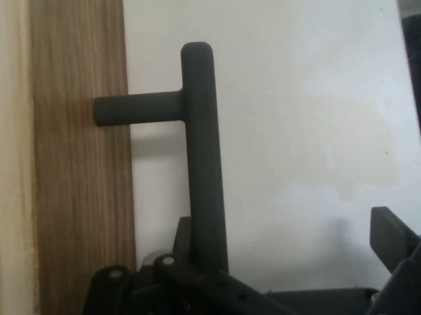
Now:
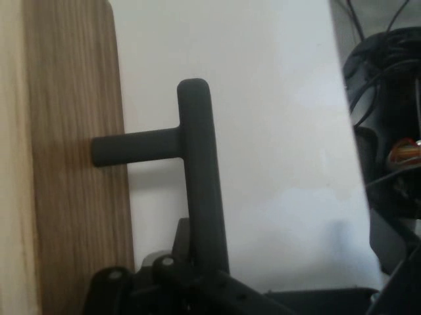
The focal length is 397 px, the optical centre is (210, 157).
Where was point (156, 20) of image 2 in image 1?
out of view
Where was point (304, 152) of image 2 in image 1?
[365, 117]
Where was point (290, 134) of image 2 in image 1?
[351, 98]
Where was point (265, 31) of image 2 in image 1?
out of view
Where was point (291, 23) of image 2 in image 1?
out of view
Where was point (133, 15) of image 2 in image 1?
out of view
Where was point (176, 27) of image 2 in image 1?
out of view
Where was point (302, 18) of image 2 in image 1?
out of view
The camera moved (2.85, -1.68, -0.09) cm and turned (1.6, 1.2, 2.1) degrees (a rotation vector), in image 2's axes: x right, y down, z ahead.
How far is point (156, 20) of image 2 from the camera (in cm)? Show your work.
In image 1: out of view, so can't triangulate
Depth by eye ≈ 25.2 cm
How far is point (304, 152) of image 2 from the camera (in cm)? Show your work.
In image 1: (365, 117)
Lens distortion: small
Without the rotation = (365, 117) rotated by (-1.6, -1.2, -2.1) degrees = (354, 123)
Parallax in x = 354 - 304 = 50 px
Pixels from centre = 354 - 210 = 144 px
Depth = (focal length · move right - pixels from centre · move ahead) / parallax = (397 · 2.85 - 144 · (-0.09)) / 50 = (1131.45 - (-12.96)) / 50 = 1144.41 / 50 = 22.9 cm
